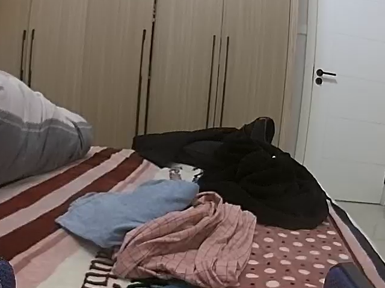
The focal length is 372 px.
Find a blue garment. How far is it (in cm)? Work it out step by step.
Pixel: (127, 209)
Opposite edges: (73, 235), (177, 179)
Span in pixels = √((177 − 73)² + (235 − 179)²) = 118 px
Actual span ≈ 21.4 cm
Distance = focal length × actual span ÷ span in pixels = 372 × 21.4 ÷ 118 = 67.5 cm
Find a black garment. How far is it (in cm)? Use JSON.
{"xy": [252, 173], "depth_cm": 86.2}
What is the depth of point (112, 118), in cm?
231.5
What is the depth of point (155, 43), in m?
2.194
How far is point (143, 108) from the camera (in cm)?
227.3
